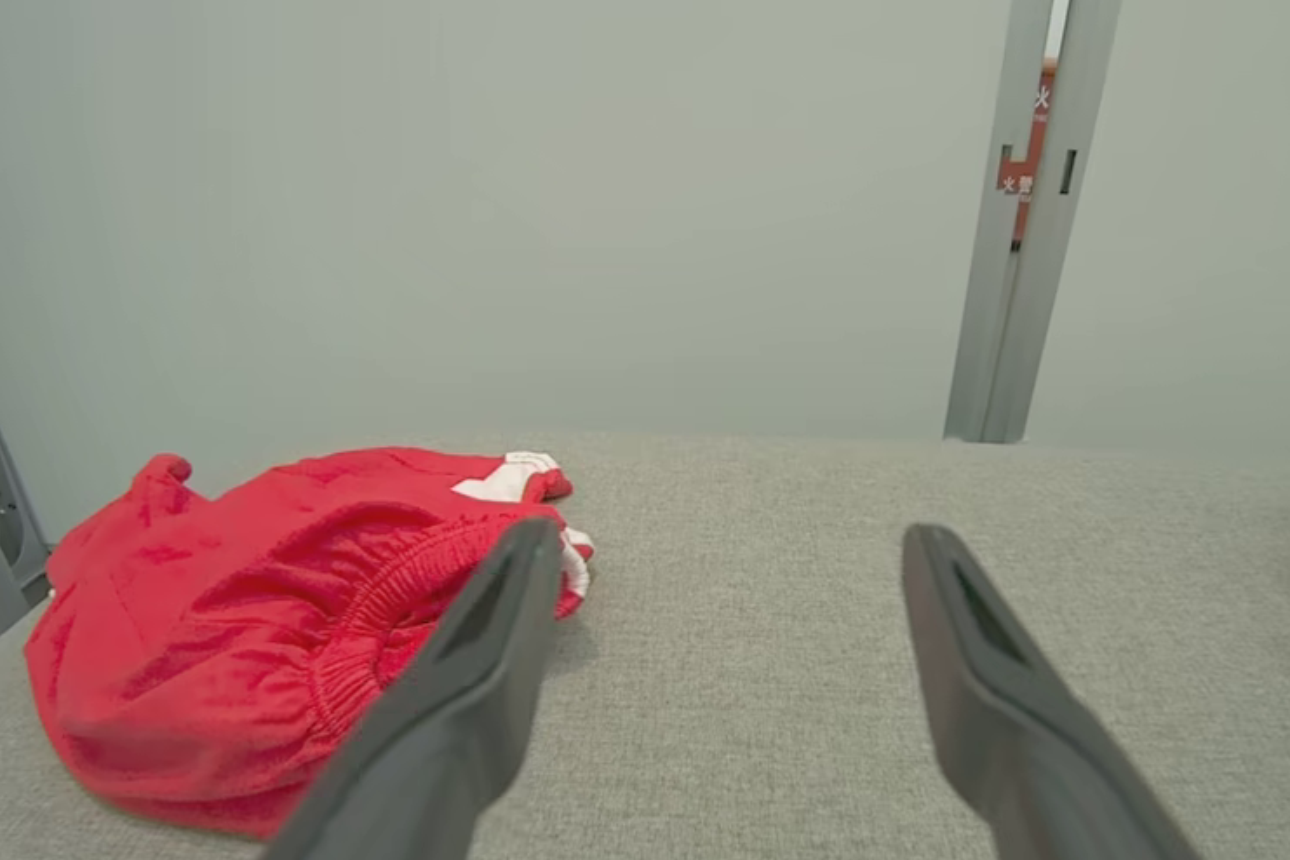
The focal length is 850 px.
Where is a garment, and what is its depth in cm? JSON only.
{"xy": [244, 608], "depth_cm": 25.7}
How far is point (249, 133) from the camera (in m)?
0.69
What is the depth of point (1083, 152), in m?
0.67
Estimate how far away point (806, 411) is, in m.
0.79
